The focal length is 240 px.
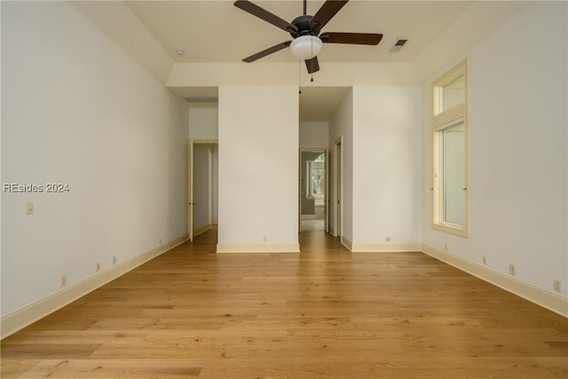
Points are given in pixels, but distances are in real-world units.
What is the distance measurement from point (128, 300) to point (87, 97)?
242 cm

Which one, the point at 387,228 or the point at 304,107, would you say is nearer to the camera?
the point at 387,228

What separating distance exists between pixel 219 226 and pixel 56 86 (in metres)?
3.07

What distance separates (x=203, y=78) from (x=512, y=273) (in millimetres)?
5601

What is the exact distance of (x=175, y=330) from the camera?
2.10m

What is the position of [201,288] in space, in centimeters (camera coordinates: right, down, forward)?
(-104, 124, 305)

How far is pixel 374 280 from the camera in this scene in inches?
128

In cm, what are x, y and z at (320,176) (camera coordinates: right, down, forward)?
(238, -86, 1566)

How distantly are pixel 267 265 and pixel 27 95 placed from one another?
11.1ft

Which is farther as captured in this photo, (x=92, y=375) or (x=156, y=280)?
(x=156, y=280)

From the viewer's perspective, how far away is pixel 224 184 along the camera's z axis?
15.6 feet

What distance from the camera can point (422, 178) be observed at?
15.5 feet

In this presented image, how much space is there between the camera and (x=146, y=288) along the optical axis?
3057mm

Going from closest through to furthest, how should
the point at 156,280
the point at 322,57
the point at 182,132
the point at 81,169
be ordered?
the point at 81,169
the point at 156,280
the point at 322,57
the point at 182,132

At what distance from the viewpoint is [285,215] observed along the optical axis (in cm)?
478

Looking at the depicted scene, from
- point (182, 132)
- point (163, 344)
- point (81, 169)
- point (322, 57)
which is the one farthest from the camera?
point (182, 132)

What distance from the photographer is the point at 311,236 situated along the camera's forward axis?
654 cm

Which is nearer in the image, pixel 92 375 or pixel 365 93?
pixel 92 375

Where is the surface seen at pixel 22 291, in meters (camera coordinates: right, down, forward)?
(-2.31, 0.90, 2.14)

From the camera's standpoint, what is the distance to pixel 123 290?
2.97m

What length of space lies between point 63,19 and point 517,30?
16.5 feet

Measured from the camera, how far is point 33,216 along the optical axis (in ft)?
7.35

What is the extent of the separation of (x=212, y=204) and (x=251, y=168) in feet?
13.6
